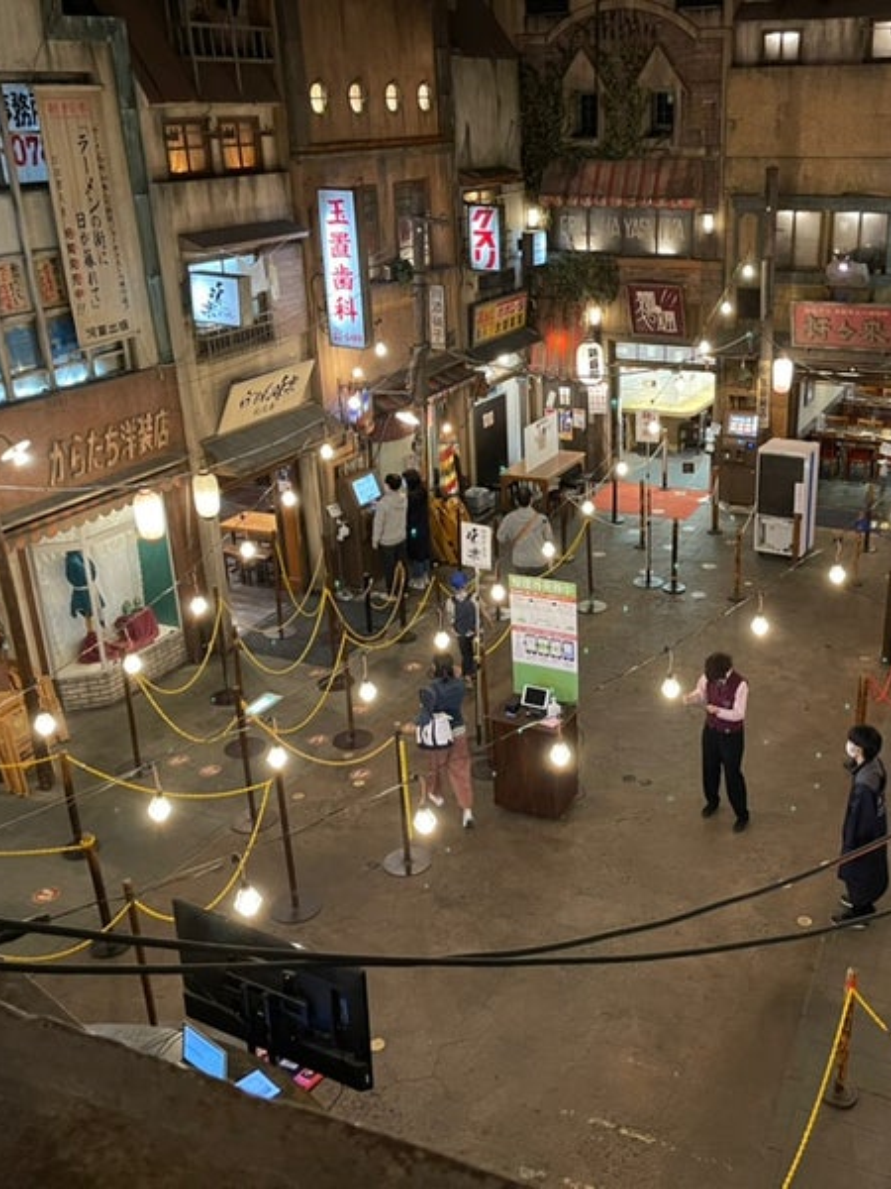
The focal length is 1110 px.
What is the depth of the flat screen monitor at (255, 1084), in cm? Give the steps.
Endpoints: (245, 1074), (272, 1100)
True span ~ 23.9 cm
Span in pixels = sqrt((272 - 245)**2 + (1100 - 1074)**2) = 37 px
Depth = focal length * true span / span in pixels = 1110 * 23.9 / 37 = 717.0 cm
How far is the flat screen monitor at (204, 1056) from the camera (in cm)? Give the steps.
Endpoints: (180, 1041), (228, 1072)
True span ~ 36.6 cm
Span in pixels = sqrt((228 - 180)**2 + (1072 - 1041)**2) = 57 px
Depth = focal length * true span / span in pixels = 1110 * 36.6 / 57 = 712.7 cm
